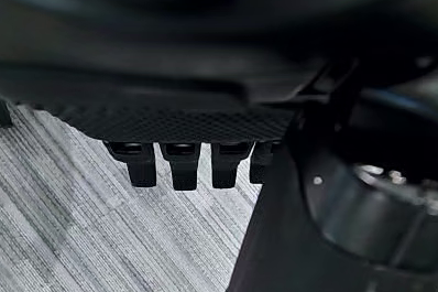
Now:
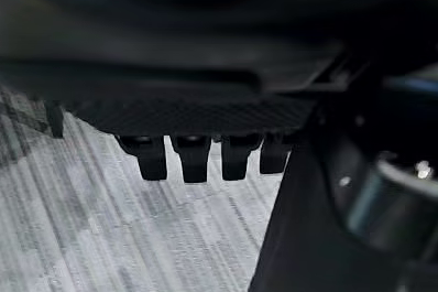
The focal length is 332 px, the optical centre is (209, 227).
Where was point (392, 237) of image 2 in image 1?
on the gripper
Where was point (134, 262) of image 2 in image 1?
[133, 248]
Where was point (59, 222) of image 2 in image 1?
[43, 223]
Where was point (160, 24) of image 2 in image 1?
on the gripper
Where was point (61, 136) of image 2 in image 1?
[10, 123]
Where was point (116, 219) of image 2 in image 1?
[100, 207]
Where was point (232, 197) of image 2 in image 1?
hidden
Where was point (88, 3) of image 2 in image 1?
on the gripper
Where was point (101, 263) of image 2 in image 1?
[101, 257]
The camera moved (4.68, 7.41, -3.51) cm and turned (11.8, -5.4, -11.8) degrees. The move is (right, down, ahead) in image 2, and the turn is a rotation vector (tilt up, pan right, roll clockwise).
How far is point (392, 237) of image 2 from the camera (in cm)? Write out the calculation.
In image 1: it moves with the camera, so can't triangulate
Depth by eye ≈ 4.7 cm
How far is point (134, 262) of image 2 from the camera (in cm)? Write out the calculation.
In image 1: (133, 248)
Lens distortion: small
With the camera's turn undone = (133, 248) rotated by (-11.8, 5.4, 11.8) degrees = (154, 304)
Shift in y = 304 - 262 = 42 px
Pixels from centre = 304 - 227 = 77 px
Depth = (focal length × move down - pixels from centre × move ahead) / shift = (332 × 7.41 - 77 × (-3.51)) / 42 = (2460.12 - (-270.27)) / 42 = 2730.39 / 42 = 65.0 cm
